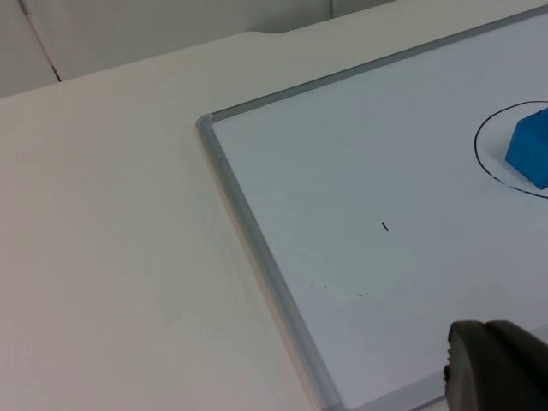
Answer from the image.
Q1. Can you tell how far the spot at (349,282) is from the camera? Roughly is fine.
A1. Roughly 45cm.

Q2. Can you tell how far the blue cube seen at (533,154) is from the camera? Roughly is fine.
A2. Roughly 48cm.

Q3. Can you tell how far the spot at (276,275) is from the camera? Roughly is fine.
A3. Roughly 46cm.

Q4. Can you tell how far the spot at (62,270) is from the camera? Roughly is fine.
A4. Roughly 49cm.

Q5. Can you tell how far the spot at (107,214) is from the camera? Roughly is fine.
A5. Roughly 53cm.

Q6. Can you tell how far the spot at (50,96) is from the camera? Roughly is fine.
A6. Roughly 68cm.

